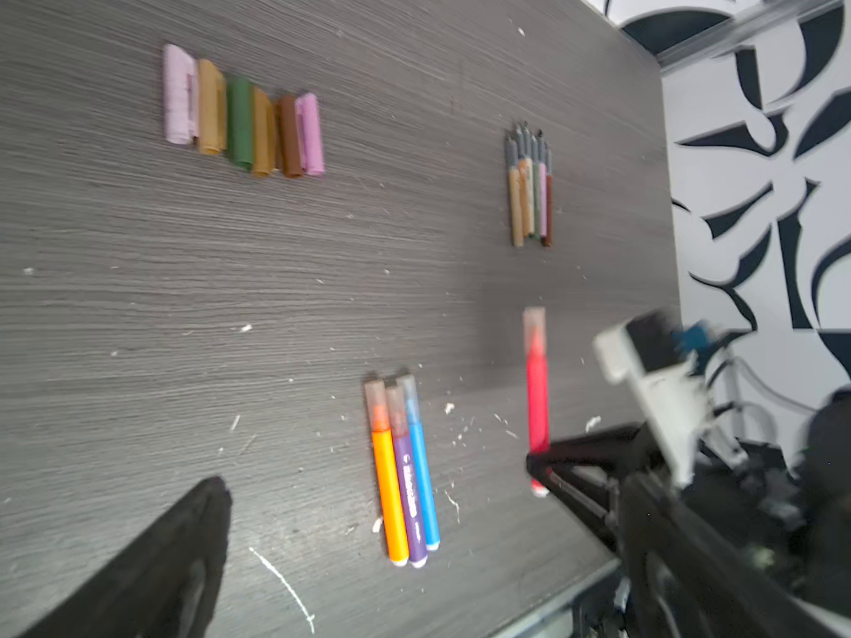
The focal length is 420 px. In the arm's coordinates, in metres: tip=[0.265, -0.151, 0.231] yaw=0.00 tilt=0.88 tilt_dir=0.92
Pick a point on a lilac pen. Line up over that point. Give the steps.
Lilac pen: pixel (400, 425)
Where the gripper would land: (213, 408)
Error right in the picture ~ 0.137 m
Error up in the picture ~ -0.022 m
Picture right, in the arm's axes = (cos(yaw), sin(yaw)) = (cos(0.00), sin(0.00)) = (1.000, 0.000)
Picture up, in the arm's axes = (-sin(yaw), cos(yaw)) = (0.000, 1.000)
Move = error right * picture right + error up * picture up = 0.137 * (1.000, 0.000) + (-0.022) * (0.000, 1.000) = (0.137, -0.022) m
Goal = tip + move = (0.265, -0.151) + (0.137, -0.022) = (0.402, -0.173) m
Length of the move = sqrt(0.137**2 + (-0.022)**2) = 0.139 m
Lined up before moving (within 0.02 m)? 0.139 >= 0.02, so no
